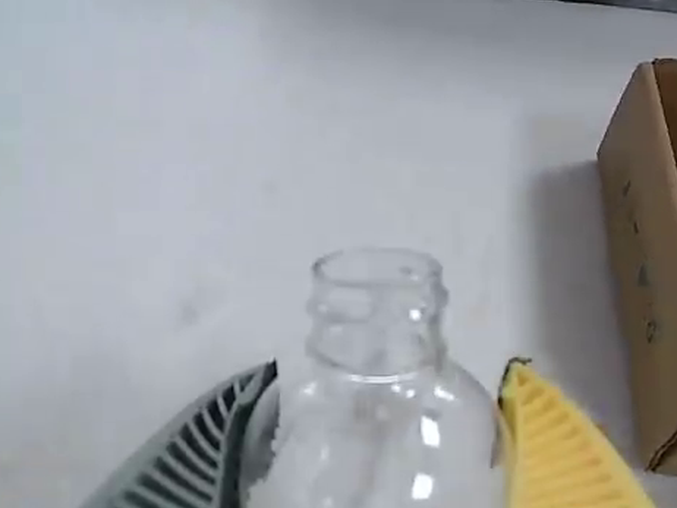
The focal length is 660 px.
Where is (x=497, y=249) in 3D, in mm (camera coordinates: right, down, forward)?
(72, -2, 299)

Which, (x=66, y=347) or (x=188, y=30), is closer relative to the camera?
(x=66, y=347)

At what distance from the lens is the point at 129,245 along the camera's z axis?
29.2 cm

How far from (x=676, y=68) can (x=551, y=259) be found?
0.097 metres

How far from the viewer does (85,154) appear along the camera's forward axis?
0.333 m

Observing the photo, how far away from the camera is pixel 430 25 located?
0.421 meters

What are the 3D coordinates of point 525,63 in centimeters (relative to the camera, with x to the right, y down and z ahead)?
(11.2, -11.4, 40.2)

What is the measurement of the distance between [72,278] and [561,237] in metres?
0.216

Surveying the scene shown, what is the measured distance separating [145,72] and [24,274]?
152 mm

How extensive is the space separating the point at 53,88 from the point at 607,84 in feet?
1.022

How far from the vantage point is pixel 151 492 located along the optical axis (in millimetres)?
92

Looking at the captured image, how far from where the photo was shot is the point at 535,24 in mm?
425

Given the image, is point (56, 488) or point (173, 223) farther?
point (173, 223)

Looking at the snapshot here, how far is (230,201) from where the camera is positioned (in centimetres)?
31.4

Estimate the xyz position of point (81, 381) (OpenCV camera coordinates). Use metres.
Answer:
(-0.095, 0.047, 0.245)

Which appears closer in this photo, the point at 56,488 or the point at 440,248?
the point at 56,488

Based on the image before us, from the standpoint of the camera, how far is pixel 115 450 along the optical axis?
8.91 inches

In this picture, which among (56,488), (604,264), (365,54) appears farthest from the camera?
(365,54)

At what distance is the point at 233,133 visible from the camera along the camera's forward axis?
349 mm

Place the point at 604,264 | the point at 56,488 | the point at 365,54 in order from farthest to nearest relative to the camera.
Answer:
the point at 365,54
the point at 604,264
the point at 56,488

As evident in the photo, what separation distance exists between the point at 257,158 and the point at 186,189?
4.0 centimetres

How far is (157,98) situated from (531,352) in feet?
0.785

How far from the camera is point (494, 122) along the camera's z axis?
362 millimetres
